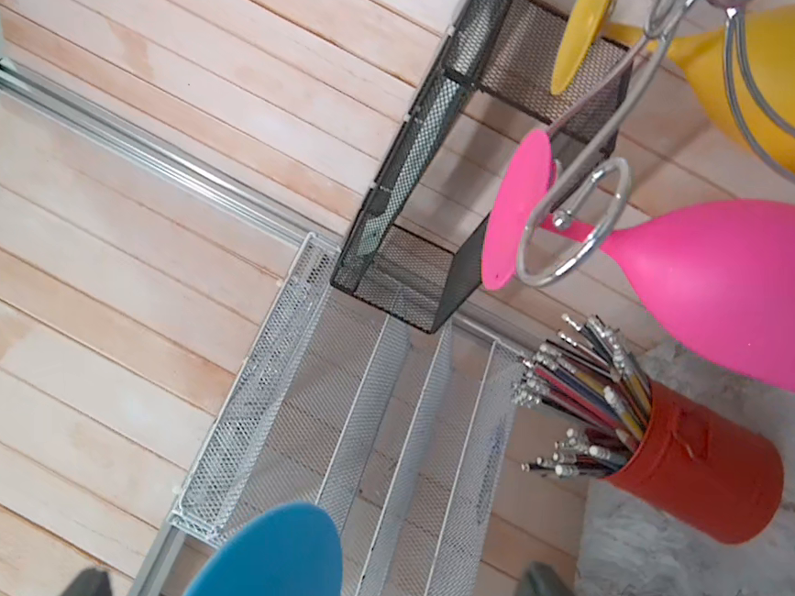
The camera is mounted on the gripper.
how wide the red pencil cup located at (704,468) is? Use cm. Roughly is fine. Around 11 centimeters
